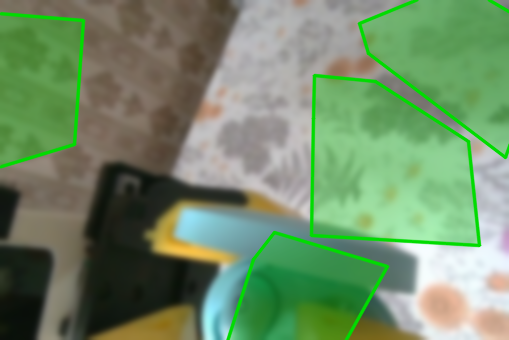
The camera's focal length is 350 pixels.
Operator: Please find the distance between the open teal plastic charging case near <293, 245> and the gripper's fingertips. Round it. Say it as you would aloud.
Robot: one inch
